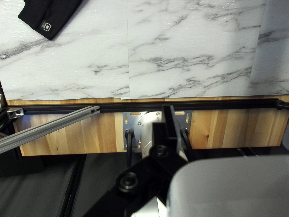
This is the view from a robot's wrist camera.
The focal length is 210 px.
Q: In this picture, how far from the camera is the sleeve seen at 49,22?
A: 44.8 cm.
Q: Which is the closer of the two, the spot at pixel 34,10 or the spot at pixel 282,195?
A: The spot at pixel 282,195.
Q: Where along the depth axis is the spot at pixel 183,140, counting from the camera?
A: 55.8 cm.
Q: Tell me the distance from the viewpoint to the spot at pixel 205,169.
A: 7.6 cm.
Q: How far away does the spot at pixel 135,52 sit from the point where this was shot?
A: 49.3 cm.
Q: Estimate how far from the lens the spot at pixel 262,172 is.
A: 7.4 cm.
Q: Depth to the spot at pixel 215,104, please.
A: 55.9 cm.
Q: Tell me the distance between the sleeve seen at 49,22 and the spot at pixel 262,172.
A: 49.1 cm.
